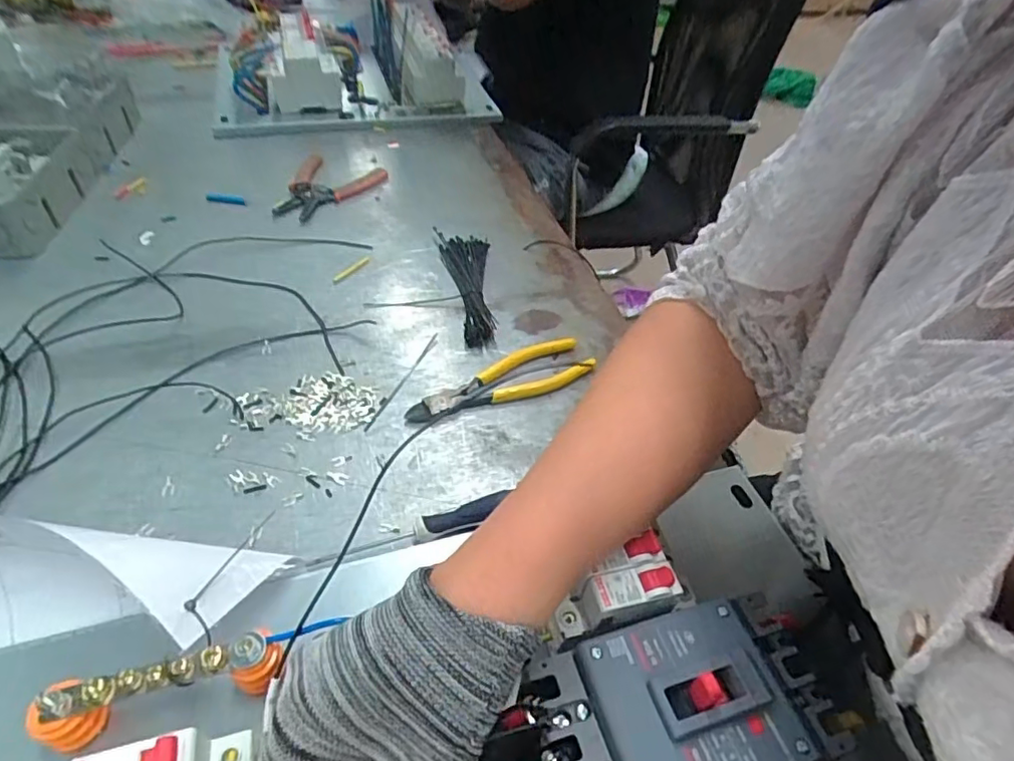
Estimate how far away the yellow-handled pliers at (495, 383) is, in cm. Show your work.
Opposite edges: (405, 420), (594, 358)
True size across the line of sight ≈ 16.6 cm
Apparent size = √((594 − 405)² + (420 − 358)²) = 199 px
Focal length ≈ 580 px
Depth = focal length × true size / apparent size = 580 × 16.6 / 199 = 48.4 cm
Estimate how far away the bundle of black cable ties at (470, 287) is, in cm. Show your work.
Opposite edges: (437, 229), (472, 349)
True size across the line of sight ≈ 12.3 cm
Apparent size = √((472 − 437)² + (349 − 229)²) = 125 px
Depth = focal length × true size / apparent size = 580 × 12.3 / 125 = 57.1 cm
